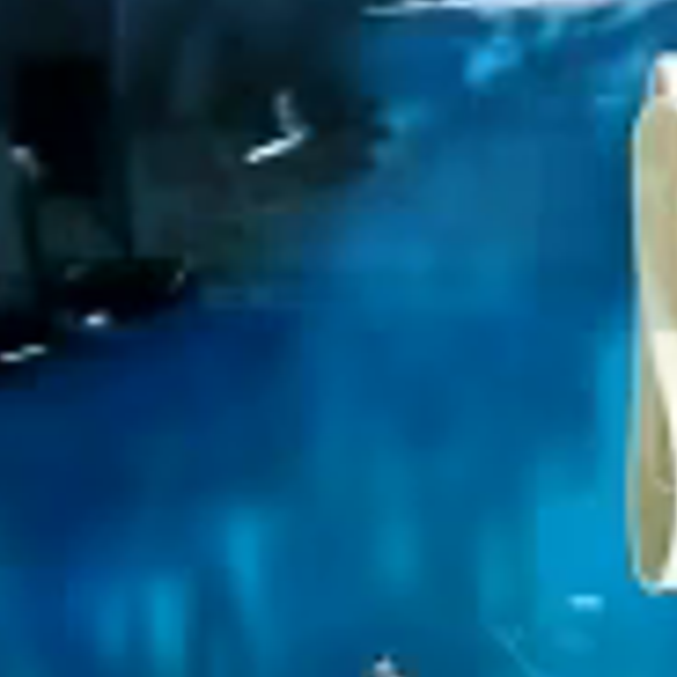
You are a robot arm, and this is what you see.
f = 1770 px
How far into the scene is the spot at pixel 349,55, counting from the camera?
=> About 36.1 cm.
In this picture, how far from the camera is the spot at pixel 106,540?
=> About 36.7 cm.
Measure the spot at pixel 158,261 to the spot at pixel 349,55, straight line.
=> About 5.7 cm.
